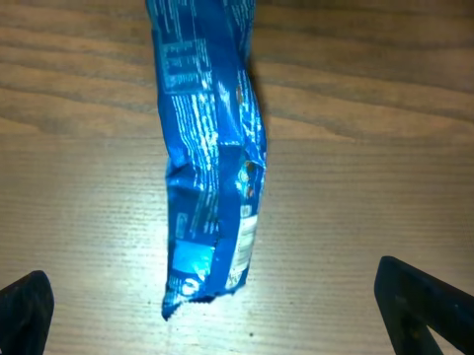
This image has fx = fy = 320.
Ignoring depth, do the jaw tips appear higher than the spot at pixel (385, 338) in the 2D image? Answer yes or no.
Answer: Yes.
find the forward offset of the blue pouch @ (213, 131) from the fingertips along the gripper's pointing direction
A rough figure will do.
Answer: About 8cm, forward only.
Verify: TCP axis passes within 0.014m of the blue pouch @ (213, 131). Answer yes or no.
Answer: no
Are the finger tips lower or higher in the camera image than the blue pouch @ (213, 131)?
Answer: In the camera image, the finger tips appear lower than the blue pouch @ (213, 131).
